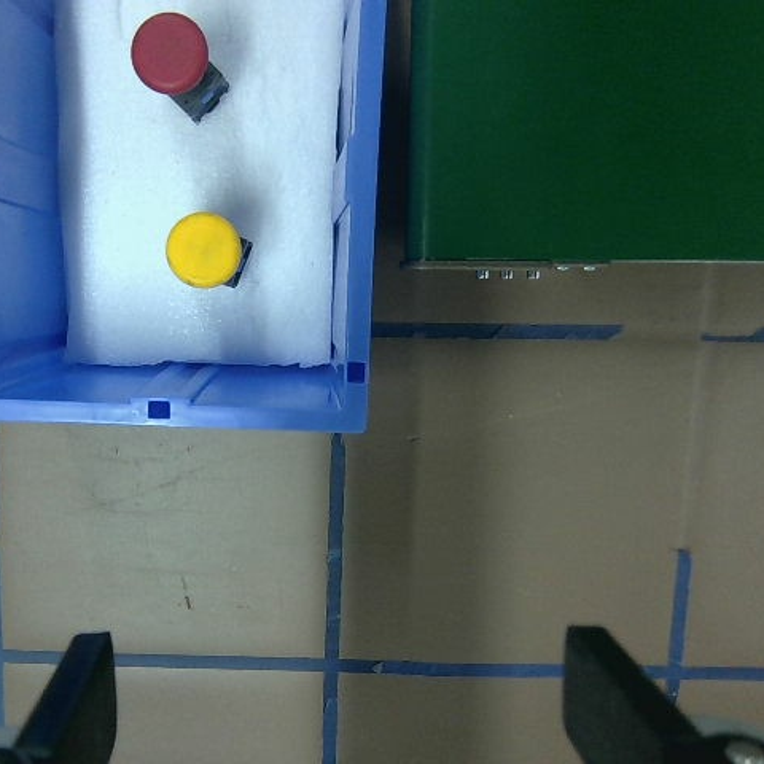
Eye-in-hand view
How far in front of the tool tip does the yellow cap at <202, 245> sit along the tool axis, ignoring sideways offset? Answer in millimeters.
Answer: About 229 millimeters, forward only.
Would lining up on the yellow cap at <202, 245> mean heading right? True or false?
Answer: false
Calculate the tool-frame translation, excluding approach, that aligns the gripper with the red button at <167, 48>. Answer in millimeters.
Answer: You'd move 68 millimeters left and 199 millimeters up.
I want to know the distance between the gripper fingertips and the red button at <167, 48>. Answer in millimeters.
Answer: Around 309 millimeters, I'd say.
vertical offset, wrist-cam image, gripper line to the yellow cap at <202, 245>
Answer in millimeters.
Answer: Move 103 millimeters up.
